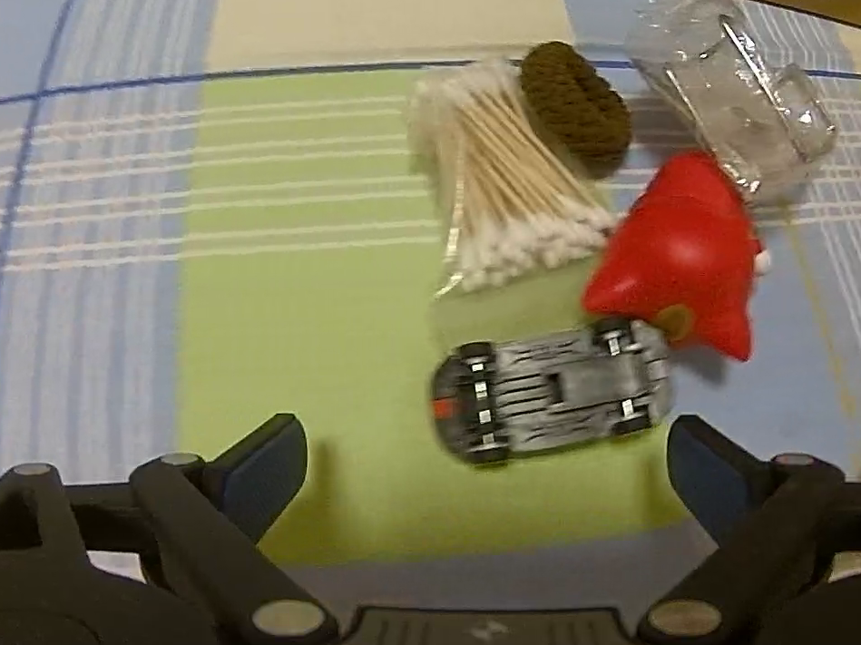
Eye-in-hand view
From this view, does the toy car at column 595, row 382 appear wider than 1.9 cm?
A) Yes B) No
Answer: A) Yes
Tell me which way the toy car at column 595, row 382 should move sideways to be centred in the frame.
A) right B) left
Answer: B) left
